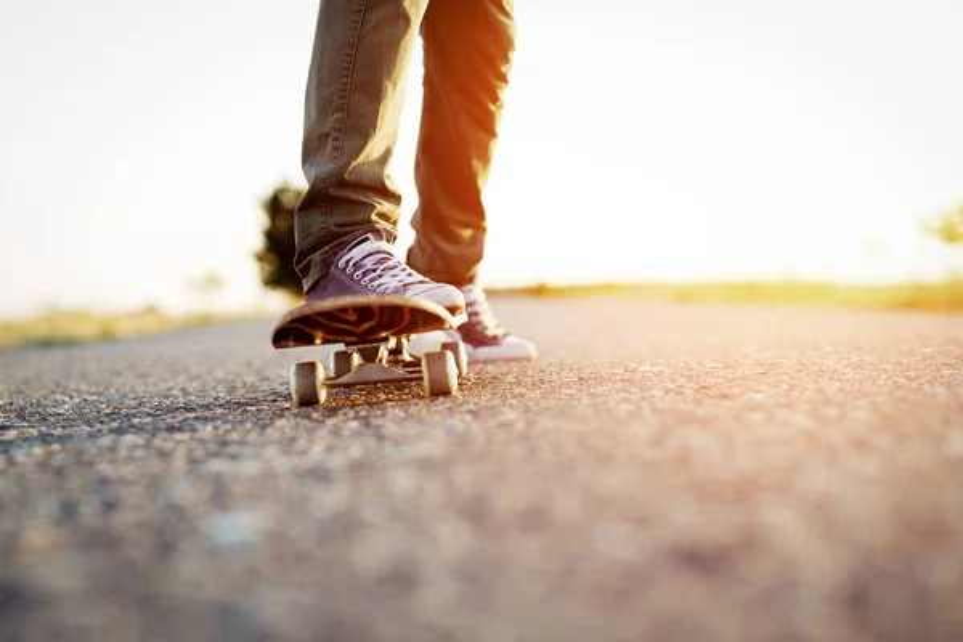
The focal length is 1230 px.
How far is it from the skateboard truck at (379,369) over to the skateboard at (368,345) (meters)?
Approximately 0.06 metres.
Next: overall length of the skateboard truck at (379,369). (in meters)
Around 0.22 metres, longest side.
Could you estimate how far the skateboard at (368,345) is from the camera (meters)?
Approximately 1.58 metres.
